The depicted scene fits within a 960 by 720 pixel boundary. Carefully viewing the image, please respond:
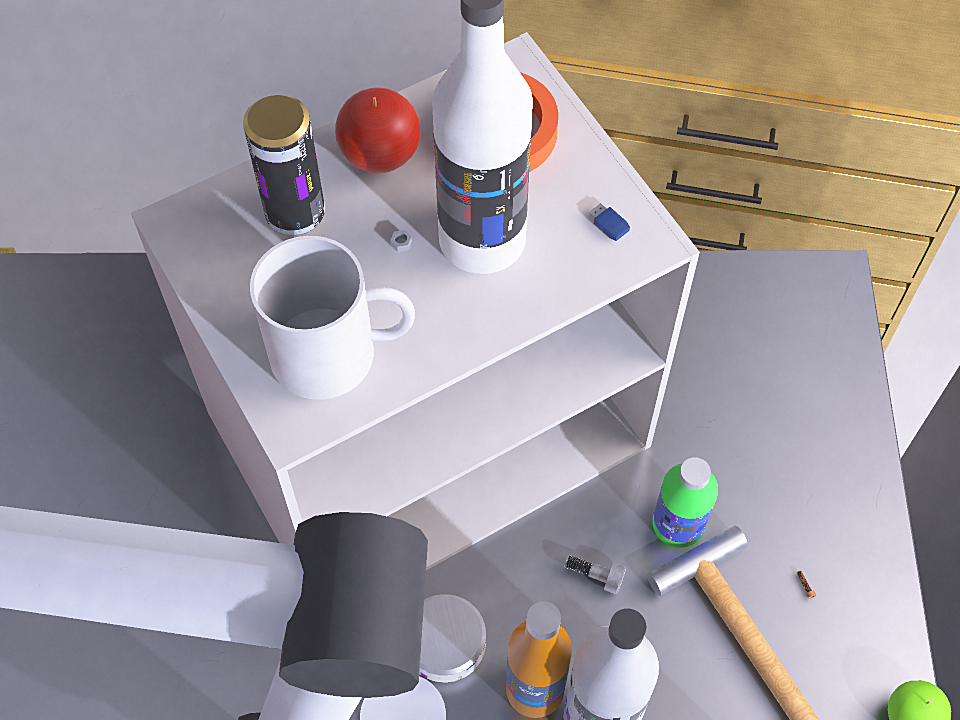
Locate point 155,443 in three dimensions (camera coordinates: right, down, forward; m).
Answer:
(-0.363, 0.093, 1.570)

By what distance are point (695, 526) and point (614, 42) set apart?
3.000 ft

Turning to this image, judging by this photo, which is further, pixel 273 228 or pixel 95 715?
pixel 95 715

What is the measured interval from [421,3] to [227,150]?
56.2 cm

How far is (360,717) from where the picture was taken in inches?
55.88

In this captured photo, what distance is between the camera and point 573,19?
2.124m

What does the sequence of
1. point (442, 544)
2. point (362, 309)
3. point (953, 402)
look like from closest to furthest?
point (362, 309)
point (442, 544)
point (953, 402)

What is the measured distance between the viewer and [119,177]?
2.875m

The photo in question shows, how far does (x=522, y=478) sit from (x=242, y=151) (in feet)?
5.160

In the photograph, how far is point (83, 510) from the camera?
1.531 meters

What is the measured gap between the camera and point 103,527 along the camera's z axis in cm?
82.5

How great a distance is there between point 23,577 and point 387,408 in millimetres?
390

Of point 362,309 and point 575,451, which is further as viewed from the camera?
point 575,451

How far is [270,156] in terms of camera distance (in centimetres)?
112.0

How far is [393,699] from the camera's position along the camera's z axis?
142.8cm

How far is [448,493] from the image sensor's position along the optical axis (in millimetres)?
1531

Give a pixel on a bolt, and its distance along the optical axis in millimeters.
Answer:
(599, 572), 1473 millimeters

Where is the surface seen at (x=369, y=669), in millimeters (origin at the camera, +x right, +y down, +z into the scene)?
(-61, 170, 769)
